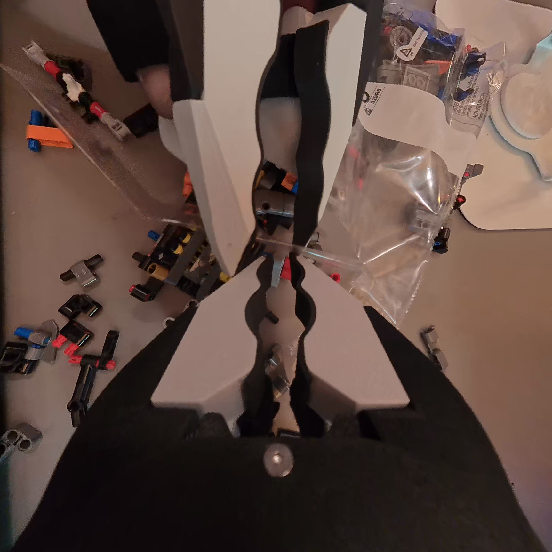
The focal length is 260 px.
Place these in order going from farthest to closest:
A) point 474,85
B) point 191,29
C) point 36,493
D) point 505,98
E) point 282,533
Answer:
point 505,98 → point 474,85 → point 36,493 → point 191,29 → point 282,533

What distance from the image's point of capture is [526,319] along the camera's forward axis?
22.5cm

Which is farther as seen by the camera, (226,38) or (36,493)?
(36,493)

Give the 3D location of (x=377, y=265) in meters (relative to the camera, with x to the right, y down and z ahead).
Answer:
(0.080, -0.008, 0.202)

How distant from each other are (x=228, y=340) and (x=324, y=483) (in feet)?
0.15

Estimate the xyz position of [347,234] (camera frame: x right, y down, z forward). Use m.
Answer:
(0.056, -0.032, 0.201)

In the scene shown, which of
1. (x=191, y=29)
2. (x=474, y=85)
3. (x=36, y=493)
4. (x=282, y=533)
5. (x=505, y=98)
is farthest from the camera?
(x=505, y=98)

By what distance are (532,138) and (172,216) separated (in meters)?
0.32

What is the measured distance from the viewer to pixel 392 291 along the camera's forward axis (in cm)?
20.2

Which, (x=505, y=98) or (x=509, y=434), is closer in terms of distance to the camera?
(x=509, y=434)

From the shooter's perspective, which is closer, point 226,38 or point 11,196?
point 226,38

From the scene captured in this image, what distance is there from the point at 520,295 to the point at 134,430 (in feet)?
1.00

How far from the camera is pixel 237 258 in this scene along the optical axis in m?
0.11

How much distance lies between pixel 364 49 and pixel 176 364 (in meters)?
0.14

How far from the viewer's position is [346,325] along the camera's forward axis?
3.36 inches

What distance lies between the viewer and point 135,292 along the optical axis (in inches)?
5.71

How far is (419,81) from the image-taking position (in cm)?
20.7

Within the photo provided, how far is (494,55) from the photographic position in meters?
0.21

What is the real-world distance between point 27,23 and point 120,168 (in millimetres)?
105

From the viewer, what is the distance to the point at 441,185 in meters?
0.18

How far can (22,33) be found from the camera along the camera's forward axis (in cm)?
16.9

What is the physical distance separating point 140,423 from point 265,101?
5.57 inches

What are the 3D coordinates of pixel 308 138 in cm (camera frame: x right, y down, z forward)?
(1.5, -6.3, 11.9)
